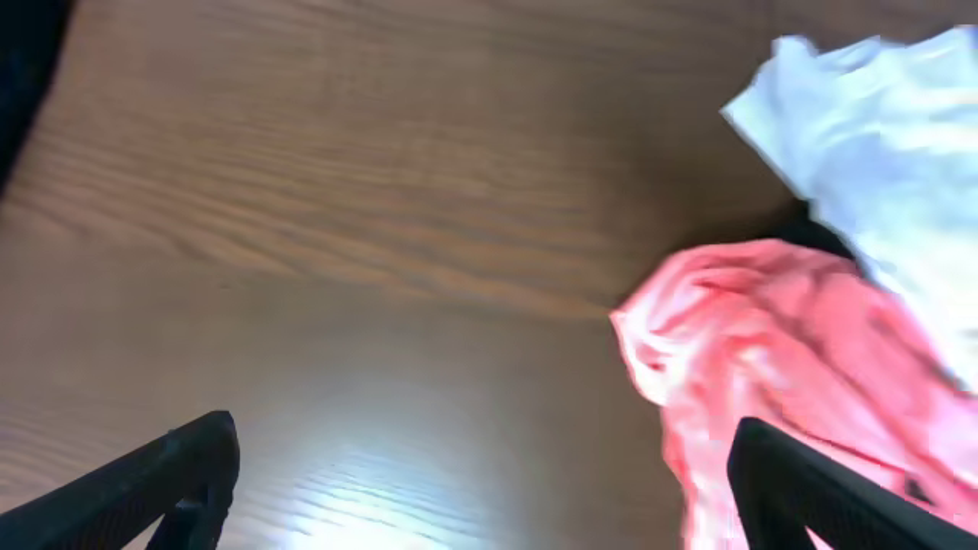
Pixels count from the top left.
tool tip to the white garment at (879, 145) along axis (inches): 9.6
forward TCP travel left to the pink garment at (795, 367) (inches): 5.7
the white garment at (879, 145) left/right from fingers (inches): 9.7 right
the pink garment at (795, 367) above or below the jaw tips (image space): above
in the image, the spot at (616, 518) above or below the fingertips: below
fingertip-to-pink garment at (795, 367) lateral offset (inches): 6.4 right
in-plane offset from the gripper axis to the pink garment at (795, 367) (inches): 6.4 right, then 3.2 down
